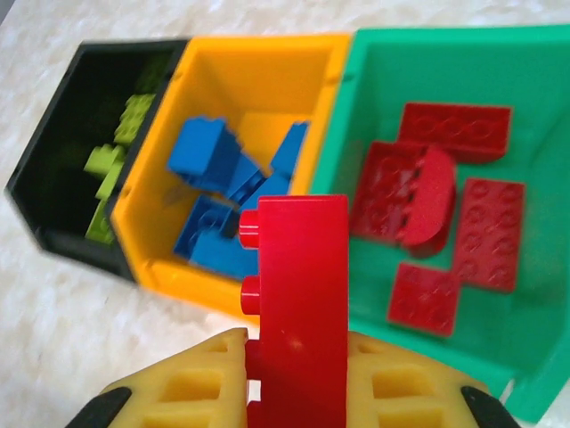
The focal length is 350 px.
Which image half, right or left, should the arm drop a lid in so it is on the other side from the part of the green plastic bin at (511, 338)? left
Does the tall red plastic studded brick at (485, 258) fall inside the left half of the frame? no
